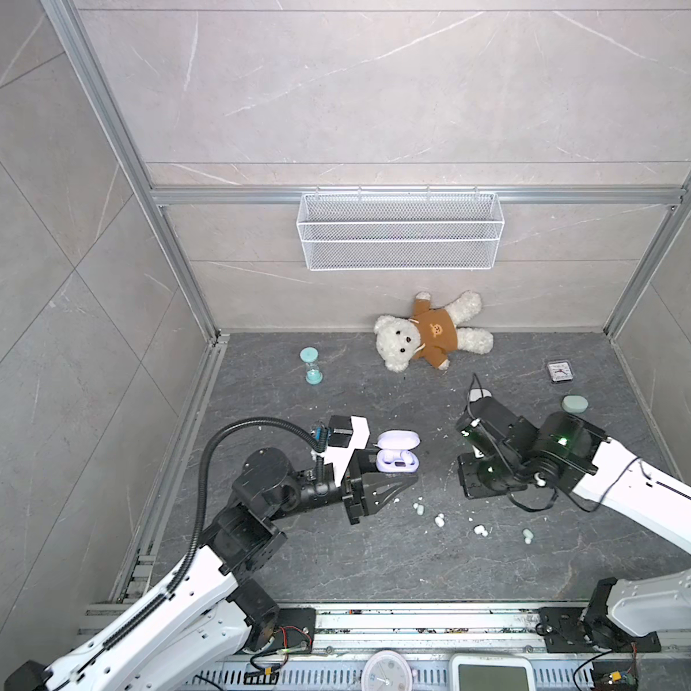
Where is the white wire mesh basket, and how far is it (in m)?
(333, 238), 1.021 m
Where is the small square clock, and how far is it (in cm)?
(559, 371), 111.5 cm
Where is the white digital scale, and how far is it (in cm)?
(486, 672), 67.6 cm
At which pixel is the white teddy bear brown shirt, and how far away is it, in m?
(431, 334), 1.128 m
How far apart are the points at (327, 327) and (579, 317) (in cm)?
75.2
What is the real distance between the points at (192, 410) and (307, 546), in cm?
49.7
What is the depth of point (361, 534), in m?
0.863
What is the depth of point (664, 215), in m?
0.992
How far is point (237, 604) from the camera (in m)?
0.648
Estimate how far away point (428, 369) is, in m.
1.143
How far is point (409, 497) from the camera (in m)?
0.914
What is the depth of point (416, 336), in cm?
110.0
